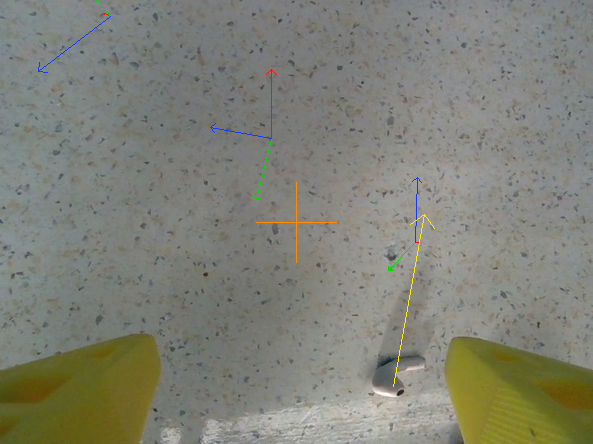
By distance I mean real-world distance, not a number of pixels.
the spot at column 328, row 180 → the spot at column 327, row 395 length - 11.3 cm.
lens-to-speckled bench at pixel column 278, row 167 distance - 18.6 cm.
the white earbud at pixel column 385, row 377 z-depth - 18.4 cm.
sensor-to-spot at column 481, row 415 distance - 7.9 cm.
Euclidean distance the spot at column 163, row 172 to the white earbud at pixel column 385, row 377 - 15.2 cm.
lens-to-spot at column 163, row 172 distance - 17.7 cm.
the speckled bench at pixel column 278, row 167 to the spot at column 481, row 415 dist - 13.7 cm.
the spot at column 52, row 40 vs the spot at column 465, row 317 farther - The spot at column 465, row 317.
